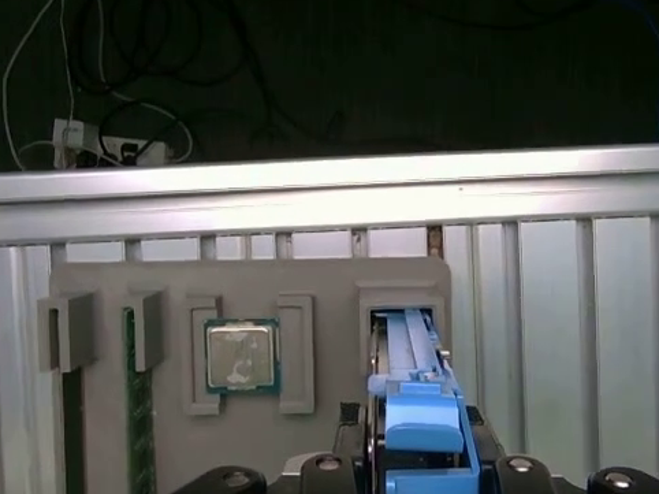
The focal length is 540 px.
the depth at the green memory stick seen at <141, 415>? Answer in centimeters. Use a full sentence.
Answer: From where the picture was taken, the green memory stick seen at <141, 415> is about 27.4 cm away.
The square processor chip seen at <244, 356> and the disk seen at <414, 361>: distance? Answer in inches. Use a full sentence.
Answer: The segment joining the square processor chip seen at <244, 356> and the disk seen at <414, 361> has a length of 5.1 in.
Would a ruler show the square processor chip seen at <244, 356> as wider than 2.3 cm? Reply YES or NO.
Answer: YES.
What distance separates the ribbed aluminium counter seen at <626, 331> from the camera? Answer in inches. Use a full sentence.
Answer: Measured from the camera, the ribbed aluminium counter seen at <626, 331> is 11.5 in away.
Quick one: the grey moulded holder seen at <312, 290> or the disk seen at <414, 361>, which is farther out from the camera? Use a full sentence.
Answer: Between the grey moulded holder seen at <312, 290> and the disk seen at <414, 361>, the one that lies farther from the camera is the grey moulded holder.
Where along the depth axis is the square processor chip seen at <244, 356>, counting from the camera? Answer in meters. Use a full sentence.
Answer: The estimated depth of the square processor chip seen at <244, 356> from the camera is 0.269 m.
